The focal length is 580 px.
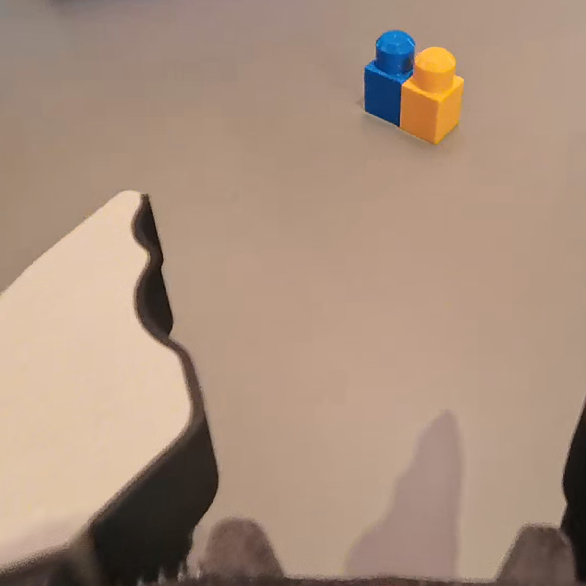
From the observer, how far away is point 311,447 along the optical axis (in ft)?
0.919

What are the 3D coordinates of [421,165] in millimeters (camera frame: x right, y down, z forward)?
(89, -87, 374)

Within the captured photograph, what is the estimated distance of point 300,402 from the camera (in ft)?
0.961

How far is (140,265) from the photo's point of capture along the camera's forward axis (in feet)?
0.338

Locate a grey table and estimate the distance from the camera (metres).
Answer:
[227, 134], 0.411 metres

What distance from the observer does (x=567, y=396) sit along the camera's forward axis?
0.274 metres

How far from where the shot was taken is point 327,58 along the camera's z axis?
1.491 ft

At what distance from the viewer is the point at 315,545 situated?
257 mm

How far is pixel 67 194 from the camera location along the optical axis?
393mm

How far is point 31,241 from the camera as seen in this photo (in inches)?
14.69

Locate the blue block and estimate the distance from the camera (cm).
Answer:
(387, 78), 37.3 cm

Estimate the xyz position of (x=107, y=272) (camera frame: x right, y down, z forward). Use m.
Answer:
(-0.029, -0.004, 0.102)
